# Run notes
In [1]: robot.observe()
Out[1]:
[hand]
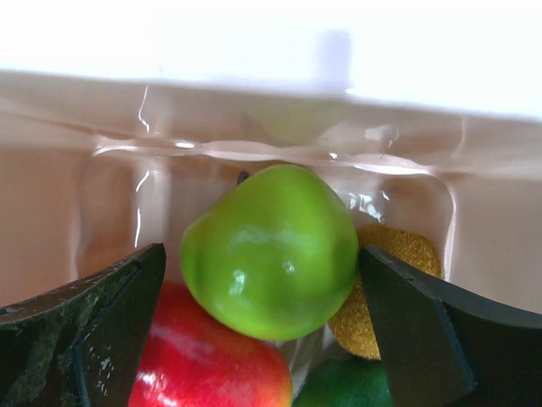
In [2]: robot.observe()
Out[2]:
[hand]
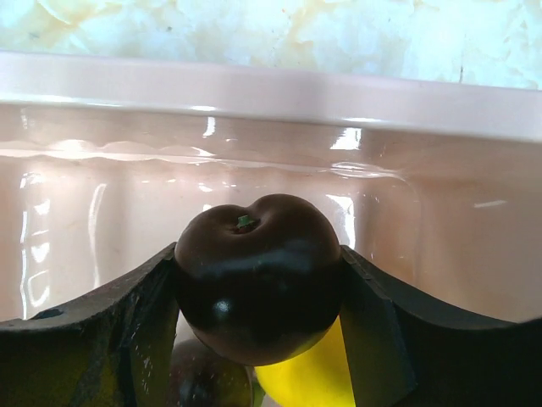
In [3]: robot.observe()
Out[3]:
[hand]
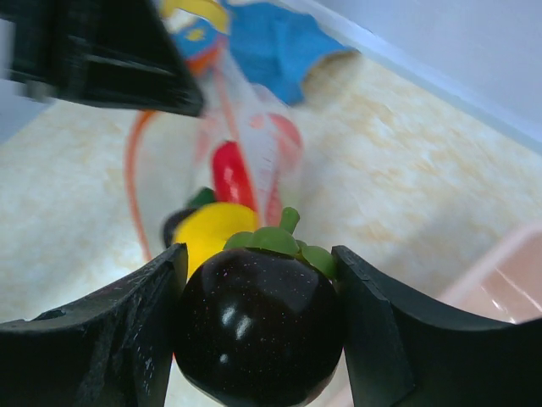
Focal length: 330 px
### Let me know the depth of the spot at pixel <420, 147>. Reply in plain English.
The estimated depth of the spot at pixel <420, 147> from the camera is 491 mm.

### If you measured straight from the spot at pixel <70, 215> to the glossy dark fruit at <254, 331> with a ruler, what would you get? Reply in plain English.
distance from the spot at pixel <70, 215> to the glossy dark fruit at <254, 331> is roughly 496 mm

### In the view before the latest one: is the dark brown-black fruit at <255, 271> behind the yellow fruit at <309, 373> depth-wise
no

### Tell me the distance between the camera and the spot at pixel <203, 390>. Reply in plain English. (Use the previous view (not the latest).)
The camera depth at the spot at pixel <203, 390> is 177 mm.

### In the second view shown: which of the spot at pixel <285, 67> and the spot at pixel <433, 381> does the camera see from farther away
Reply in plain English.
Of the spot at pixel <285, 67> and the spot at pixel <433, 381>, the one farther from the camera is the spot at pixel <285, 67>.

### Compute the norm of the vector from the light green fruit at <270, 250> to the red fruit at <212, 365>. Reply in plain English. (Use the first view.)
Straight-line distance, the light green fruit at <270, 250> to the red fruit at <212, 365>: 63 mm.

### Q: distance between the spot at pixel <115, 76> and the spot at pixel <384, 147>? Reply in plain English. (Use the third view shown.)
The segment joining the spot at pixel <115, 76> and the spot at pixel <384, 147> has a length of 414 mm.

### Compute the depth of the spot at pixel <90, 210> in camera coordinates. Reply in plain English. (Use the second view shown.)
The distance between the lens and the spot at pixel <90, 210> is 223 mm.

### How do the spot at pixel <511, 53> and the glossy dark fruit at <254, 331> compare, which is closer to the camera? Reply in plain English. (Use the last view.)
Comparing how far the spot at pixel <511, 53> and the glossy dark fruit at <254, 331> are from the camera, the nearer is the glossy dark fruit at <254, 331>.

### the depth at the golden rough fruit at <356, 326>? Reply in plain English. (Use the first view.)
Relative to the camera, the golden rough fruit at <356, 326> sits at a depth of 160 mm.

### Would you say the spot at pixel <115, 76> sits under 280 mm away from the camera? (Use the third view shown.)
yes

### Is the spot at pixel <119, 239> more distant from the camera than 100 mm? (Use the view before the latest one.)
yes

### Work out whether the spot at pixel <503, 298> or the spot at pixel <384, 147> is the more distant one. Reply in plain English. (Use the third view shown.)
Comparing the spot at pixel <503, 298> with the spot at pixel <384, 147>, the object at greater depth is the spot at pixel <384, 147>.

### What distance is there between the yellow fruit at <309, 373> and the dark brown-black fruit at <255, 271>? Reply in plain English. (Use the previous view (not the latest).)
Measured in 3D, the distance from the yellow fruit at <309, 373> to the dark brown-black fruit at <255, 271> is 93 mm.

